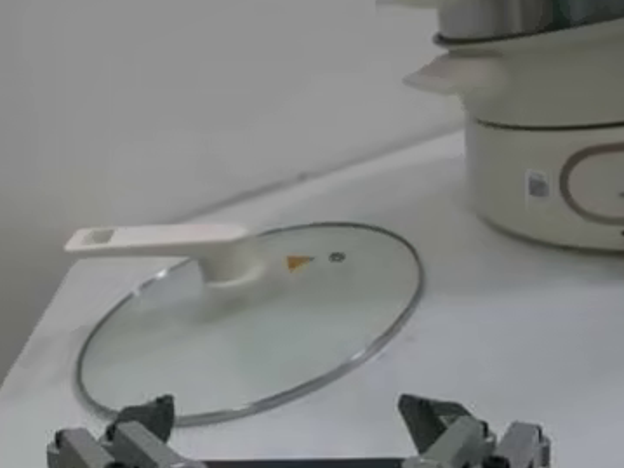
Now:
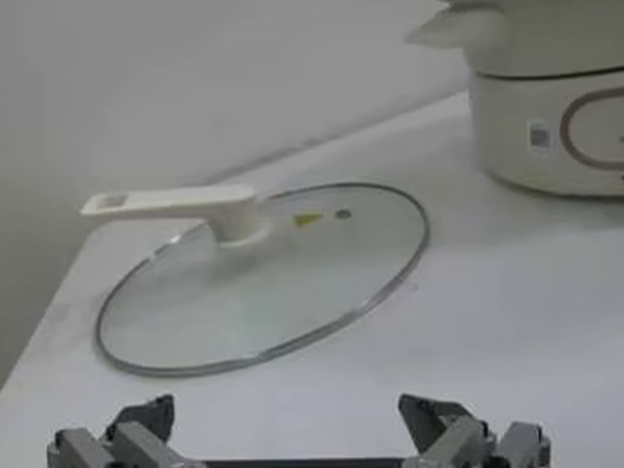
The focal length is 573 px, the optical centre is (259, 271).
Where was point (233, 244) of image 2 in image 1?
[223, 284]
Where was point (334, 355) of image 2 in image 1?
[328, 409]
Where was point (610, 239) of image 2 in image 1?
[611, 294]
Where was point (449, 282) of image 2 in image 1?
[446, 334]
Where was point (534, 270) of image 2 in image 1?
[534, 325]
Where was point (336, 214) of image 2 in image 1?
[329, 257]
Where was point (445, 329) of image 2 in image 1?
[444, 386]
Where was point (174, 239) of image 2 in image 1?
[159, 274]
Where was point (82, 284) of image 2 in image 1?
[64, 319]
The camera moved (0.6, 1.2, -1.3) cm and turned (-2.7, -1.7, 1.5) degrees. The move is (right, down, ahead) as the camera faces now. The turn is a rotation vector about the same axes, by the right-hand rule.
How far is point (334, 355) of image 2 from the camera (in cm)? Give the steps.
Match in image 1: (328, 409)
Lens distortion: small
With the camera's turn undone = (328, 409) rotated by (2.7, 1.7, -1.5) degrees = (348, 379)
Disparity in y = 379 - 355 = 24 px
Pixels from centre = 379 - 271 = 108 px
Depth = (focal length · move down - pixels from centre · move ahead) / disparity = (573 · 1.2 - 108 · (-1.3)) / 24 = (687.6 - (-140.4)) / 24 = 828 / 24 = 34.5 cm
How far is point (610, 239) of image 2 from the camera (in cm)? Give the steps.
Match in image 1: (611, 294)
Lens distortion: small
With the camera's turn undone = (611, 294) rotated by (2.7, 1.7, -1.5) degrees = (635, 258)
Disparity in x = 635 - 610 = 25 px
Pixels from centre = 635 - 259 = 376 px
Depth = (focal length · move right - pixels from centre · move ahead) / disparity = (573 · 0.6 - 376 · (-1.3)) / 25 = (343.8 - (-488.8)) / 25 = 832.6 / 25 = 33.3 cm
